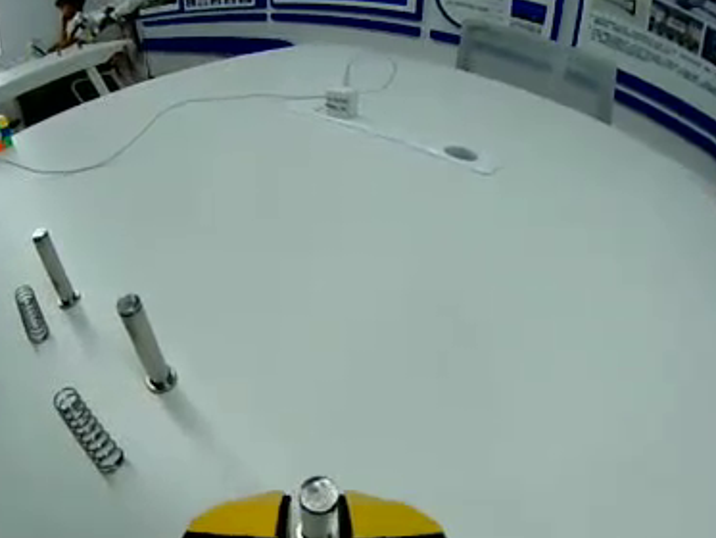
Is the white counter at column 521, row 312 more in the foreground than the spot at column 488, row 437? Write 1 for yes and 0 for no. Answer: 0
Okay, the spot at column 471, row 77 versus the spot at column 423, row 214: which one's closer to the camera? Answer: spot at column 423, row 214
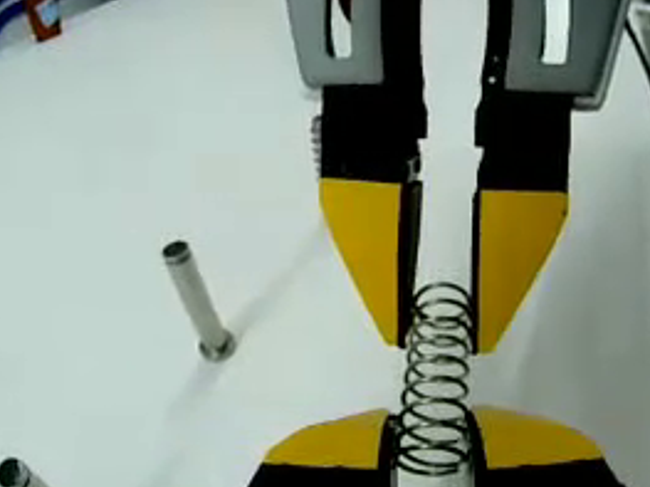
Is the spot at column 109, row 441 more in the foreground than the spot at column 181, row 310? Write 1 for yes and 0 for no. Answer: 1
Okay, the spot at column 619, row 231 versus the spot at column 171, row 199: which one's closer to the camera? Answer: spot at column 619, row 231
